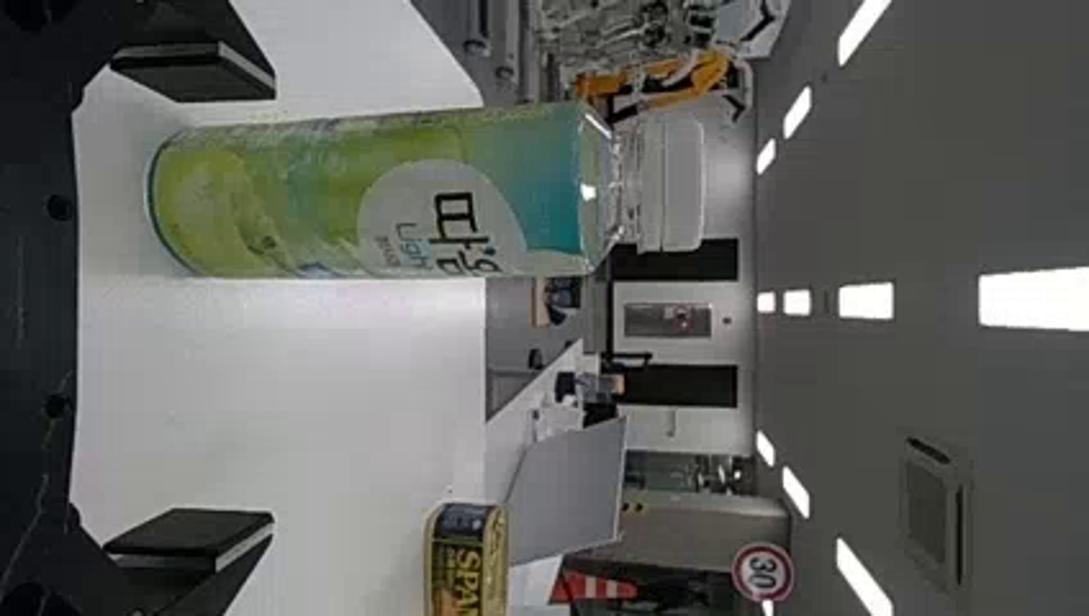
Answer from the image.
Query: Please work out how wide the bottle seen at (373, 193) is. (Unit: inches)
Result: 2.1 inches
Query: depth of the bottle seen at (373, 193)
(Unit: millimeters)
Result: 178 millimeters
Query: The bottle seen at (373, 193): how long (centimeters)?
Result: 16.6 centimeters
